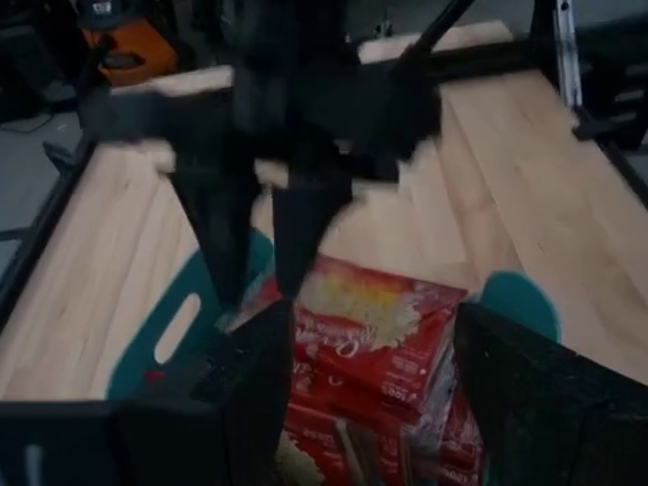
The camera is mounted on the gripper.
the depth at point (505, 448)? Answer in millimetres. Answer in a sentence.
The range from the camera to point (505, 448) is 79 millimetres.
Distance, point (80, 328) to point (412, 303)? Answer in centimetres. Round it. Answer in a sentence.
The vector from point (80, 328) to point (412, 303) has a length of 40 centimetres.
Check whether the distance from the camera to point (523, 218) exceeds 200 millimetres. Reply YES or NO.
YES
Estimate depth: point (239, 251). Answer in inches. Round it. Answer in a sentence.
The distance from the camera to point (239, 251) is 9 inches.
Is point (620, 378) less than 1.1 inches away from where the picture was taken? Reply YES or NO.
NO
